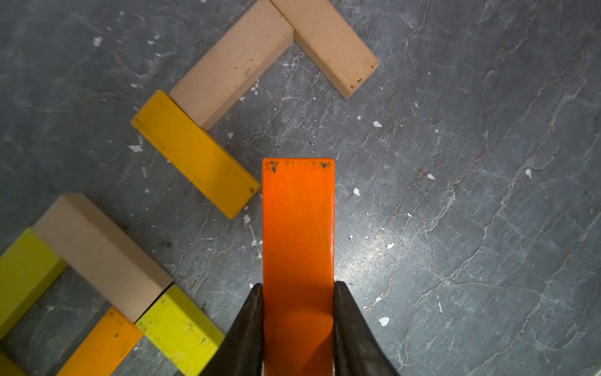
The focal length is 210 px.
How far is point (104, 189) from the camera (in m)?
0.15
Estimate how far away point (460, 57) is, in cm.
15.6
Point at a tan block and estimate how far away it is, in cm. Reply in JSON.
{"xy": [232, 62], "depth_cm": 13.7}
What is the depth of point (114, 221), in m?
0.15
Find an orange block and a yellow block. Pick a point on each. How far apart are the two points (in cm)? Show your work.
Orange block: at (298, 234), depth ≈ 7.7 cm
Yellow block: at (194, 153), depth ≈ 13.7 cm
Offset in the image plane ≈ 7.6 cm
Depth offset = 13.7 − 7.7 = 6.0 cm
Distance = √(offset in the image plane² + depth offset²) = √(7.6² + 6.0²) = 9.7 cm
